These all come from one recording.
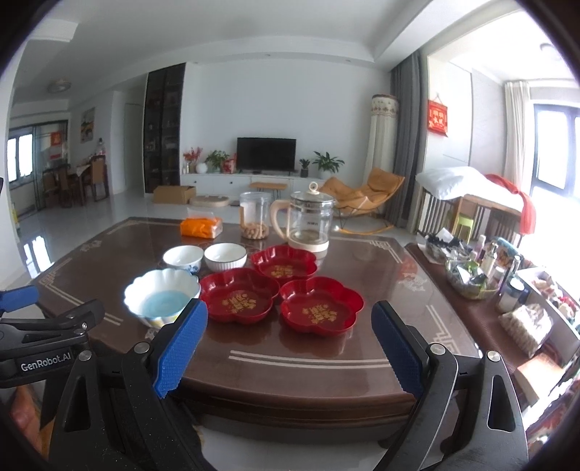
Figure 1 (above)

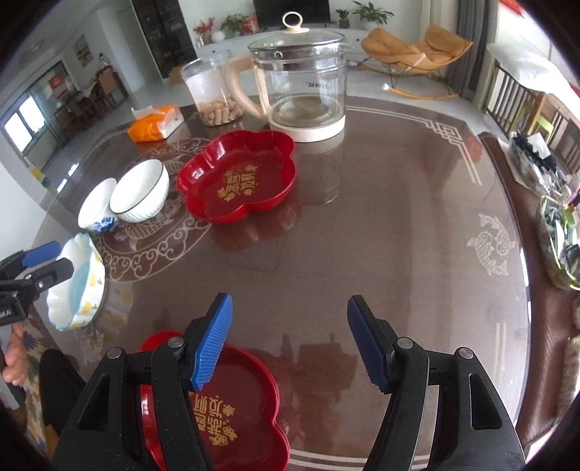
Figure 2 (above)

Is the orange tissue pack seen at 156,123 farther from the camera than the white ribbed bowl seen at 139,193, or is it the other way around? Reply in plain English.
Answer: When the orange tissue pack seen at 156,123 and the white ribbed bowl seen at 139,193 are compared by camera distance, the farther is the orange tissue pack.
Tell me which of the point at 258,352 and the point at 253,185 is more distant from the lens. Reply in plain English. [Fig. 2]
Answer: Of the point at 258,352 and the point at 253,185, the one farther from the camera is the point at 253,185.
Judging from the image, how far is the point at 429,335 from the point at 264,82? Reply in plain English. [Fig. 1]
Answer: The direct distance between the point at 429,335 and the point at 264,82 works out to 11.5 feet.
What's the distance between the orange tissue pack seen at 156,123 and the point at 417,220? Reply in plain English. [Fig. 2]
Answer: distance from the orange tissue pack seen at 156,123 to the point at 417,220 is roughly 1.9 feet
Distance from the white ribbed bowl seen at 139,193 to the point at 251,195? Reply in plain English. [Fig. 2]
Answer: The Euclidean distance from the point at 251,195 to the white ribbed bowl seen at 139,193 measures 0.7 feet.
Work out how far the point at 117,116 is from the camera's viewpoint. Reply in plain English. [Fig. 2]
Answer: Measured from the camera, the point at 117,116 is 7.8 feet away.
